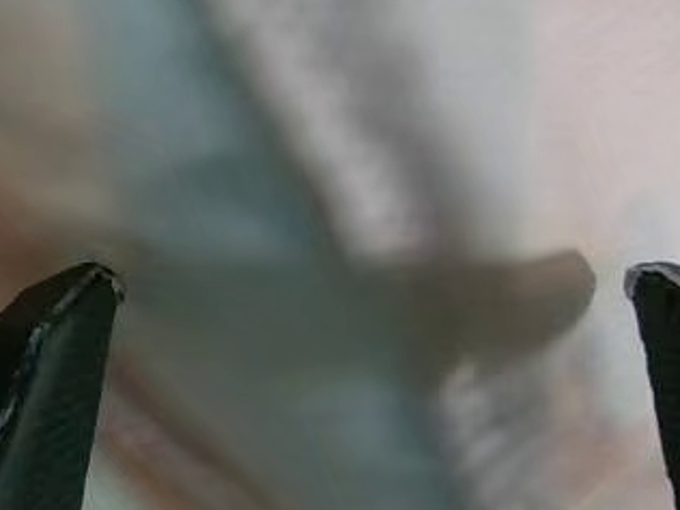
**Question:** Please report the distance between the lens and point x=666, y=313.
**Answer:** 104 mm

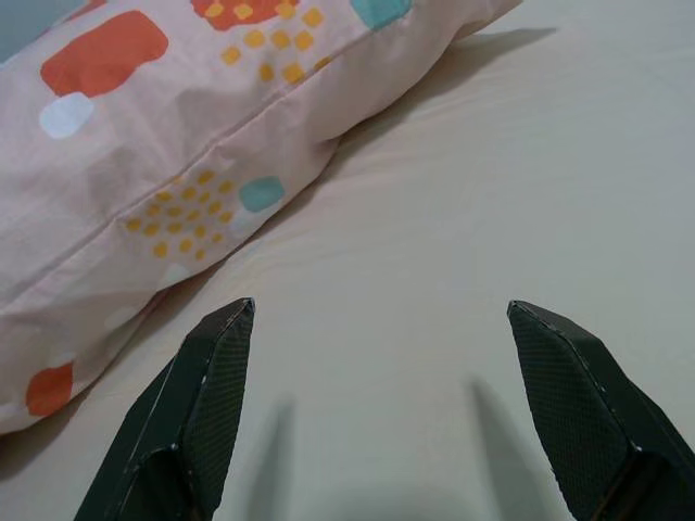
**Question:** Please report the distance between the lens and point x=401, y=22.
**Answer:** 253 mm

